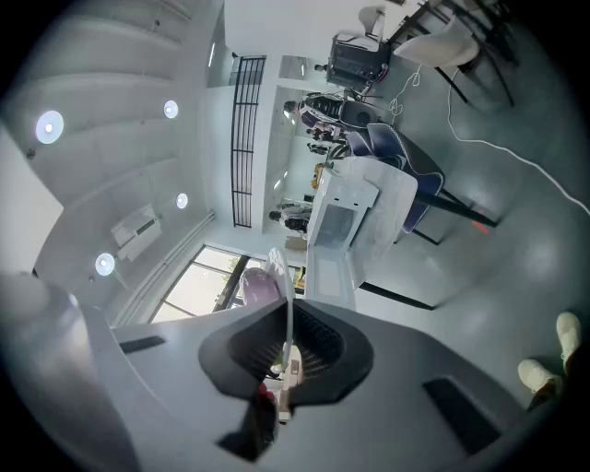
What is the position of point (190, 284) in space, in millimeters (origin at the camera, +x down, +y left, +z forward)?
(1647, 3389, 3764)

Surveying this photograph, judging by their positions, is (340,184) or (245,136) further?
(245,136)

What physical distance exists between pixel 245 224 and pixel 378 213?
5786 millimetres

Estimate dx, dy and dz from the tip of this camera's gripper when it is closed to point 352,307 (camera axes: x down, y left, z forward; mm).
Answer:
(284, -270, 460)

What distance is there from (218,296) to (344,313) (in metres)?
4.742

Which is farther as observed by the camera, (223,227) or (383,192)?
(223,227)

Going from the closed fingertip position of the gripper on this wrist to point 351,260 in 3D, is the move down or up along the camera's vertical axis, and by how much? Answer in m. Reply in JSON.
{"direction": "down", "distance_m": 0.096}

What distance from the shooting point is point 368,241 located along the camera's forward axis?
0.612 m

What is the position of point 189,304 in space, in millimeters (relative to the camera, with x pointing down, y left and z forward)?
(2118, 3140, 3311)

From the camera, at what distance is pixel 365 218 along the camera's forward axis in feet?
2.205

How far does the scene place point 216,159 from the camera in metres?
4.116

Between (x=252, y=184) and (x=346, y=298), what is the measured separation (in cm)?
484.2

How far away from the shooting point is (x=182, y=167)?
414.6 centimetres

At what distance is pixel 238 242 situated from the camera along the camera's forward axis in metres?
5.074

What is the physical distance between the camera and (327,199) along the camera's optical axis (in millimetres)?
635

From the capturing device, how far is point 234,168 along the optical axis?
4331 mm

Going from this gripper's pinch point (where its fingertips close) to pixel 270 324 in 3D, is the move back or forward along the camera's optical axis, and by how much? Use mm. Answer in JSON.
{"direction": "back", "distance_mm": 26}

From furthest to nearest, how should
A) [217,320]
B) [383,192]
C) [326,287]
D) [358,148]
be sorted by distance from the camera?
[358,148], [326,287], [383,192], [217,320]

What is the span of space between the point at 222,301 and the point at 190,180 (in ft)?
15.052

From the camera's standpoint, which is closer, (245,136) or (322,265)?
(322,265)

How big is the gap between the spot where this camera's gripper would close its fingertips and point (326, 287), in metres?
0.589

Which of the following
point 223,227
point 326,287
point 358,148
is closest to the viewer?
point 326,287

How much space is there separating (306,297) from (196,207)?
6.153 metres

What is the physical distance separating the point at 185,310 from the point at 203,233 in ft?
9.719

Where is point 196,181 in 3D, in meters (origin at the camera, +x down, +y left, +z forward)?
(-2.001, 3.724, 4.486)

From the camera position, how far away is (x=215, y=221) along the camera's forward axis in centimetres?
566.8

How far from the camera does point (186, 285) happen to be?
12.126 ft
